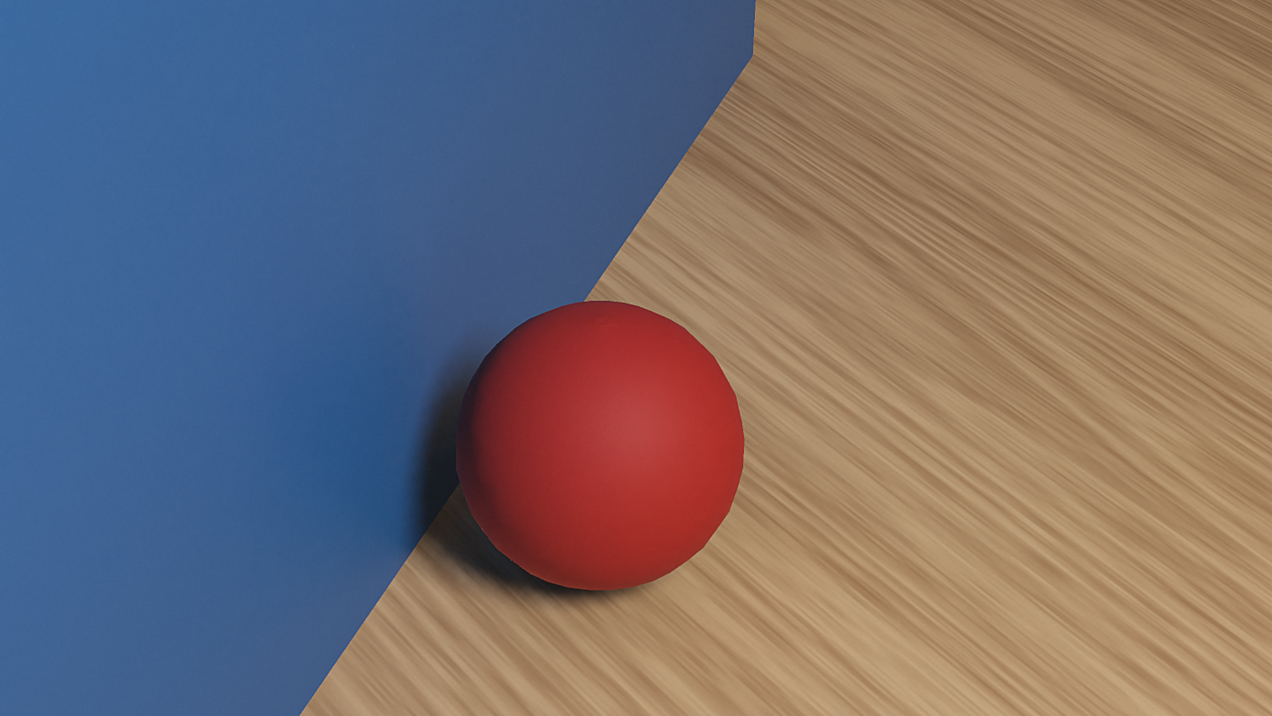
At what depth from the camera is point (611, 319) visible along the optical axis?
46.0cm

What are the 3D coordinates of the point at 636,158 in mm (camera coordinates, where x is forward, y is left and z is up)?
(581, 0, 42)

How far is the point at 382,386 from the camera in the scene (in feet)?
1.496

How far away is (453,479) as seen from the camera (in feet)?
1.646

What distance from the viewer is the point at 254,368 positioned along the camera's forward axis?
1.321 feet

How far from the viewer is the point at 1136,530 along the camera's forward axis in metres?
0.498

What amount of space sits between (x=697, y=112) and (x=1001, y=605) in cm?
18.2

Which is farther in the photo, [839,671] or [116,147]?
[839,671]

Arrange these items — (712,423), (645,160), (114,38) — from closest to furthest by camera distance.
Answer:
1. (114,38)
2. (712,423)
3. (645,160)

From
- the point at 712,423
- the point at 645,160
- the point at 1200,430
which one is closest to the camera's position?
the point at 712,423

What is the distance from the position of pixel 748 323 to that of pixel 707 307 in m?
0.010

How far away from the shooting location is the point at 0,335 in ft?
1.070

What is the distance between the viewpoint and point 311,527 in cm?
43.7

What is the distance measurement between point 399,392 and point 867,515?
0.091 metres

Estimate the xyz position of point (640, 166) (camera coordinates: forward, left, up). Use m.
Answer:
(0.585, -0.001, 0.040)

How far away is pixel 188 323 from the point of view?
37.7 centimetres

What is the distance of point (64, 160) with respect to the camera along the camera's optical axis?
13.14 inches

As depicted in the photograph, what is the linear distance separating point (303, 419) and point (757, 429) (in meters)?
0.123

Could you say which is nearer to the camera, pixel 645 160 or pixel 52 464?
pixel 52 464

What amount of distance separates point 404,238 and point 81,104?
122 mm

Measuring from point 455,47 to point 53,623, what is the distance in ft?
0.470

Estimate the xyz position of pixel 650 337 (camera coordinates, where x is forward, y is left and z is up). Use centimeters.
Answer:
(45.8, -0.2, 0.3)

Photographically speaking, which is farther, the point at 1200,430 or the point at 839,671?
the point at 1200,430
